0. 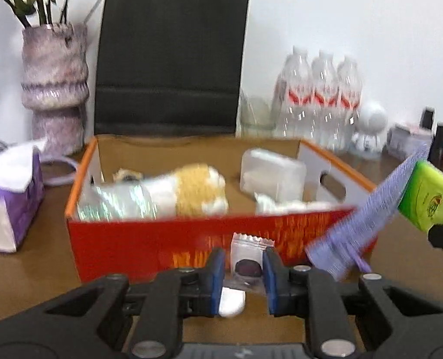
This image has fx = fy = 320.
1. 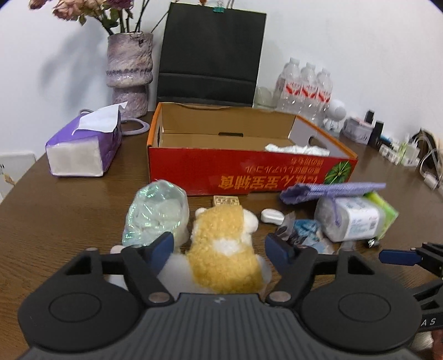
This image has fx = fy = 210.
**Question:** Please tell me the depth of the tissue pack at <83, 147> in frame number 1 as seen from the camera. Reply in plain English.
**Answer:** I'd estimate 24.0 cm.

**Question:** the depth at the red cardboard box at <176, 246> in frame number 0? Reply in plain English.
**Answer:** Approximately 26.9 cm.

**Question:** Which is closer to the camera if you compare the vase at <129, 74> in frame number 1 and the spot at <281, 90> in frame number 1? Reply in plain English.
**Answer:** Pretty sure it's the vase at <129, 74> in frame number 1.

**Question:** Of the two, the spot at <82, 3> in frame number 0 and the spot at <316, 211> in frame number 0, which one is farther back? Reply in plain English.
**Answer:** The spot at <82, 3> in frame number 0 is farther.

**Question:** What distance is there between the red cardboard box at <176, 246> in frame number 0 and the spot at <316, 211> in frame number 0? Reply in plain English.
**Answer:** Straight line: 13.2 cm.

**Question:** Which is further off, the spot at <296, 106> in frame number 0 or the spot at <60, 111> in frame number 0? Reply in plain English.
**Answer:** That would be the spot at <296, 106> in frame number 0.

